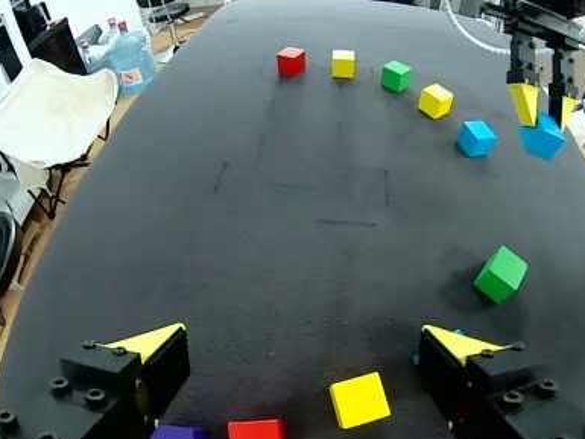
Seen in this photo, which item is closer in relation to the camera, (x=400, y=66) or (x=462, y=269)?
(x=462, y=269)

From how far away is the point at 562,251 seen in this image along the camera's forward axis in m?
0.244

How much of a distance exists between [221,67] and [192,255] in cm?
32.8

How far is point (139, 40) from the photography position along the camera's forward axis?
1568 mm

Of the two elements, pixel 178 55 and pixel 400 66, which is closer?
pixel 400 66

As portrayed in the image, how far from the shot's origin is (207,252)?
266 millimetres

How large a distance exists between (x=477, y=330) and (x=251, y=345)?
0.580 ft

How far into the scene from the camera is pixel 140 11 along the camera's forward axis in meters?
2.116

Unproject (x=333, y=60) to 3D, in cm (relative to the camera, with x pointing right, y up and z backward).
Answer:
(5.5, 21.9, -39.8)

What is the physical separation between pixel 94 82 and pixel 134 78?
2.407 feet

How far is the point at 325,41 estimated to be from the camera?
49.2 centimetres

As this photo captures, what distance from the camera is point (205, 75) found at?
441mm

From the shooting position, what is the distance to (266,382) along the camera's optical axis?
0.668 ft

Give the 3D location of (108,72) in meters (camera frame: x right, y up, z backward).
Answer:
(-0.773, 0.609, -1.074)

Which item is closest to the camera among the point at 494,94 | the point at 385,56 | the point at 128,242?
the point at 128,242

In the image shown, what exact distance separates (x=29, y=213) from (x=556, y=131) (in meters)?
1.885

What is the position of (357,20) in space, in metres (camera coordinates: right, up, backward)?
(0.132, 0.410, -0.558)

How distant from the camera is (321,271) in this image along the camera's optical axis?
25.3cm

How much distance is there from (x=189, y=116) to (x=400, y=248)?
0.980 ft

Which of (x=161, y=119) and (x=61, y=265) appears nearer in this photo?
(x=61, y=265)

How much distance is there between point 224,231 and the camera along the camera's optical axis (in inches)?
10.94

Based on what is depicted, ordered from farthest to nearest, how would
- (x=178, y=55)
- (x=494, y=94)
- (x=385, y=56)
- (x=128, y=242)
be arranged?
(x=178, y=55) > (x=385, y=56) > (x=494, y=94) > (x=128, y=242)

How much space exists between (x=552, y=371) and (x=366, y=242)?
0.209 meters
